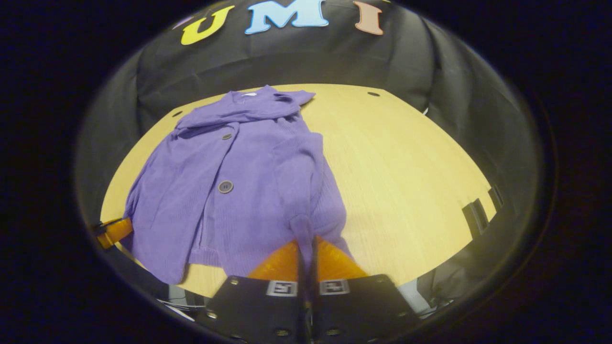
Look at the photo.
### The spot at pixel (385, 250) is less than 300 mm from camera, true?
Yes.

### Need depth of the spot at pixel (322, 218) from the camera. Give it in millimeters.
It's 153 mm away.

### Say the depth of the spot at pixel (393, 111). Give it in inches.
Estimated at 15.3 in.

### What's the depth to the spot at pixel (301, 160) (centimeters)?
Estimated at 19.3 cm.

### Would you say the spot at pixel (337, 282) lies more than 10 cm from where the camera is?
No.

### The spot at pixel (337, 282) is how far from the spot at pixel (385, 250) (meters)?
Close to 0.100 m.

